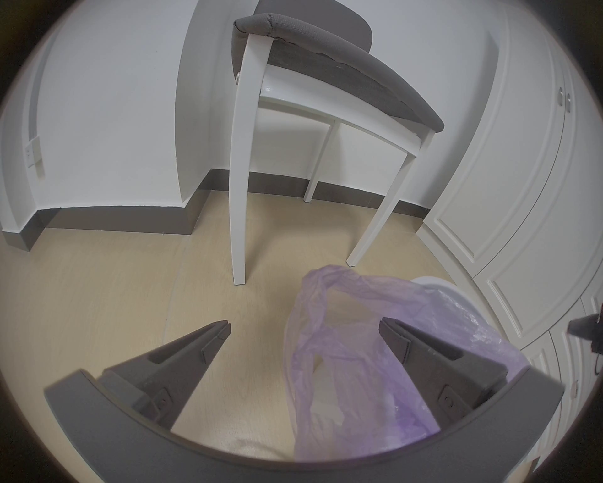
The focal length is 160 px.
what depth is the point at <331, 189> at
Answer in mm. Roughly is fine.
753 millimetres
what depth is the point at <198, 299> at
Answer in mm. Roughly is fine.
298 millimetres
what depth is the point at <167, 146> at
Answer in mm. Roughly is fine.
255 millimetres
what depth is the point at <388, 269> at
Answer in mm. Roughly is fine.
530 millimetres
what depth is the point at <259, 121> at
Answer in mm. Roughly is fine.
487 millimetres
